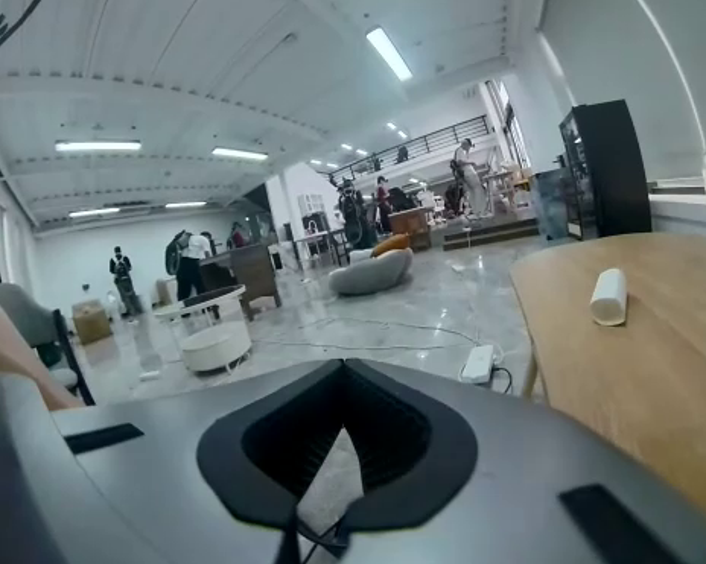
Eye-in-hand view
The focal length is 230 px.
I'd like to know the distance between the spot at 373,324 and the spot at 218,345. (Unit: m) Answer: 0.93
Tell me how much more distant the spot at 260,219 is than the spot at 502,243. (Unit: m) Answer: 2.94
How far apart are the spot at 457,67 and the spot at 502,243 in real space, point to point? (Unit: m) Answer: 2.77
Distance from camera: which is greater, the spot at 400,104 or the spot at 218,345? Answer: spot at 400,104
